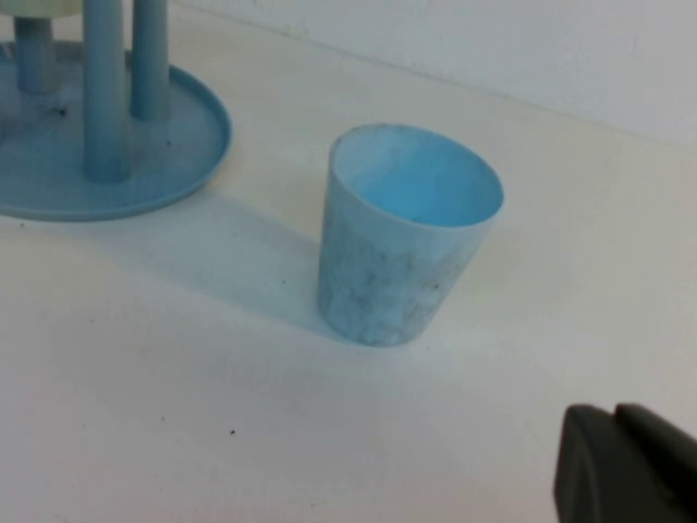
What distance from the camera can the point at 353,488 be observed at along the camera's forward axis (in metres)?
0.271

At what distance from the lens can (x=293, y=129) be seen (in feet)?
1.542

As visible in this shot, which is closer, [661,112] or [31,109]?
[31,109]

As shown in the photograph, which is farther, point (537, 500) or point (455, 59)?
point (455, 59)

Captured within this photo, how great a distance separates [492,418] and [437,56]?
14.49 inches

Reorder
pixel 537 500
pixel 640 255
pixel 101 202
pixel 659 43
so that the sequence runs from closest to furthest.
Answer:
pixel 537 500 → pixel 101 202 → pixel 640 255 → pixel 659 43

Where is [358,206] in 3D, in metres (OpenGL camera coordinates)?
(0.005, 0.029, -0.271)

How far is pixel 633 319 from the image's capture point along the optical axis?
0.398 metres

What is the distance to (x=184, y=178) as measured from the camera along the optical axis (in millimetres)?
395

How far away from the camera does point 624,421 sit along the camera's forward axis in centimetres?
10.7

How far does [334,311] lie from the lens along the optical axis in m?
0.326

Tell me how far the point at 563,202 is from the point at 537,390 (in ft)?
0.637

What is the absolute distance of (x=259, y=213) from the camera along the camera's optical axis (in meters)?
0.390

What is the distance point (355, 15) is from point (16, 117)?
290 millimetres

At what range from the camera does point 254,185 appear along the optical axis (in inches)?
16.10

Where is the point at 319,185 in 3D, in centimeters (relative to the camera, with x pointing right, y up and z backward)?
(-1.7, 5.8, -42.5)

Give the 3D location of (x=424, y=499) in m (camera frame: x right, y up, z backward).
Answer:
(0.032, -0.093, -0.276)

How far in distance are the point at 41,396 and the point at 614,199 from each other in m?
0.414

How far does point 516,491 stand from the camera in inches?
11.38

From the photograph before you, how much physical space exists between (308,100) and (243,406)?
0.952ft

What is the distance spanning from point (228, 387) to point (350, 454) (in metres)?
0.061

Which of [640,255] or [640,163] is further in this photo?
[640,163]

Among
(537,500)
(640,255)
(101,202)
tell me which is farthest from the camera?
(640,255)
